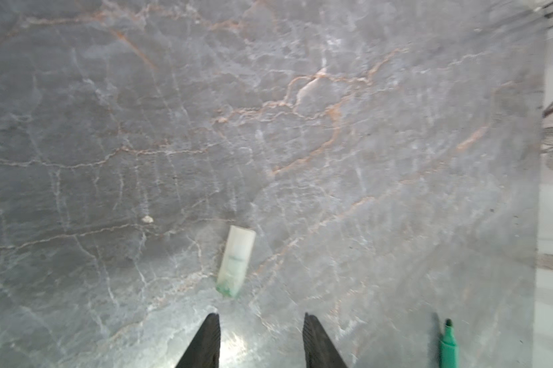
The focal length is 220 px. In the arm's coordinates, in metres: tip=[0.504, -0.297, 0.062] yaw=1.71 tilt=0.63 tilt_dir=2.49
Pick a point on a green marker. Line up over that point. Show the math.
Green marker: at (448, 365)
Where the gripper would land: (232, 293)
Offset right in the picture ~ 0.252 m
Offset up in the picture ~ -0.130 m
Picture right, in the arm's axes = (cos(yaw), sin(yaw)) = (cos(1.71), sin(1.71)) = (-0.139, 0.990)
Picture up, in the arm's axes = (-sin(yaw), cos(yaw)) = (-0.990, -0.139)
Move = offset right * picture right + offset up * picture up = 0.252 * (-0.139, 0.990) + (-0.130) * (-0.990, -0.139) = (0.094, 0.268) m
New position = tip + move = (0.504, -0.297) + (0.094, 0.268) = (0.598, -0.029) m
Length of the move = sqrt(0.094**2 + 0.268**2) = 0.284 m
Lined up before the move (within 0.02 m)? 0.284 >= 0.02, so no
